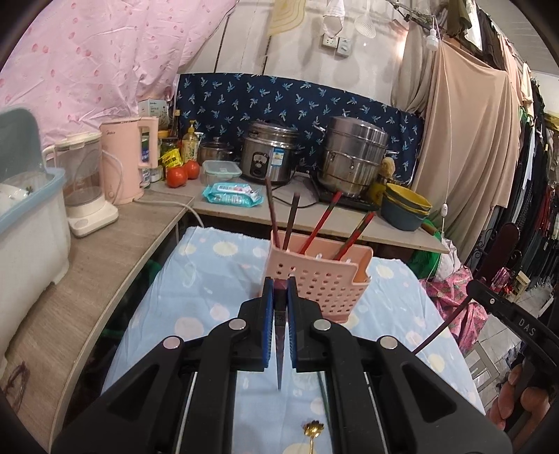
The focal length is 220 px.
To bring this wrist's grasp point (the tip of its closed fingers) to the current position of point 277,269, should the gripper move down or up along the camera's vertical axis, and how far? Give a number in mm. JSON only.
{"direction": "down", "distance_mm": 30}

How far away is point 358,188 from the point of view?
0.853 metres

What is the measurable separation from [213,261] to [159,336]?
0.709 feet

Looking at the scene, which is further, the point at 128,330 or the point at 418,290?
the point at 418,290

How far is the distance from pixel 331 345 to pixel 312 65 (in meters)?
1.349

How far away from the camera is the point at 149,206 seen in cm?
52.8

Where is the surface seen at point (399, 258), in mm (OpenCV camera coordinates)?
(554, 147, 881)

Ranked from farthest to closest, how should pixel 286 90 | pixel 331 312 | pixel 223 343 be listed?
1. pixel 286 90
2. pixel 331 312
3. pixel 223 343

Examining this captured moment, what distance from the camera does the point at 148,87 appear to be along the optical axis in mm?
714

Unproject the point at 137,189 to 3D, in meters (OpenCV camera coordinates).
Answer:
(-0.428, -0.111, 0.537)

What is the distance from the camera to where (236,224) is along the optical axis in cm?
67.4

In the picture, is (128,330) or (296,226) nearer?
(128,330)

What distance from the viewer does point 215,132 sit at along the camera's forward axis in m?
1.103

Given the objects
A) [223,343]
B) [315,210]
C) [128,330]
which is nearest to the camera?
[223,343]

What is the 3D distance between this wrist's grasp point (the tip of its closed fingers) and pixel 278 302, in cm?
1.8

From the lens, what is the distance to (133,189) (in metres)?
0.521

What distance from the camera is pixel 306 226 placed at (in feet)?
2.204

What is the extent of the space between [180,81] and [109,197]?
0.864 metres

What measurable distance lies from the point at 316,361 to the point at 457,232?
1.566 m

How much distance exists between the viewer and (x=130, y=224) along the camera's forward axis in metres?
0.434

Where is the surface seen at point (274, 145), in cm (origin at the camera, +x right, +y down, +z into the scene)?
(-2.3, -33.3, 84.3)

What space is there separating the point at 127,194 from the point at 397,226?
1.003 meters

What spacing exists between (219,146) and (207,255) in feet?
2.341

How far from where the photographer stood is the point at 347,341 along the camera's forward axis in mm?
62

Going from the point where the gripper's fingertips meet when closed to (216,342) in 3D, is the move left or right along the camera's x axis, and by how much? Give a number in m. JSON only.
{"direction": "left", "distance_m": 0.021}

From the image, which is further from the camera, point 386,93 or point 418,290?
point 386,93

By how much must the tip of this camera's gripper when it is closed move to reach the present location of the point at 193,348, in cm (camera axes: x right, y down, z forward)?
(-3.1, 0.9, -6.7)
